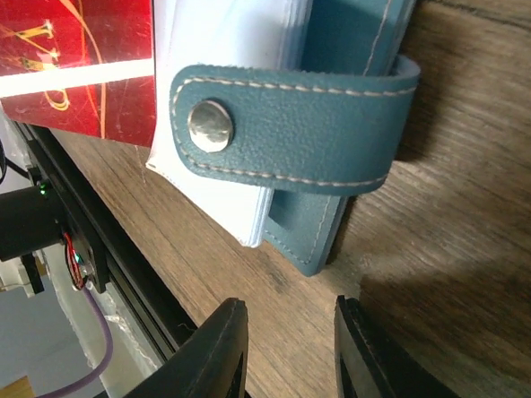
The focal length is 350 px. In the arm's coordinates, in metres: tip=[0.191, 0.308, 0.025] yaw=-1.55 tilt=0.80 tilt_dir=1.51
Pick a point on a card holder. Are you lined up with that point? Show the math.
Card holder: pixel (311, 134)
Spot straight below the gripper: (325, 295)
Offset right in the picture ≈ 0.014 m (measured in the arm's xy plane; from this camera angle, the point appears left of the landing spot)
Offset up in the picture ≈ 0.055 m
Picture right, in the arm's axes = (cos(yaw), sin(yaw)) = (cos(-1.55), sin(-1.55)) = (0.021, -1.000)
Picture up, in the arm's axes = (-sin(yaw), cos(yaw)) = (1.000, 0.021)
Move = offset right × picture right + offset up × picture up = 0.014 × (0.021, -1.000) + 0.055 × (1.000, 0.021) = (0.055, -0.013) m
Goal = tip + move = (0.191, 0.308) + (0.055, -0.013) = (0.246, 0.295) m
Distance to move = √(0.055² + (-0.013)²) = 0.057 m
Lined up (within 0.02 m)? 0.057 ≥ 0.02, so no
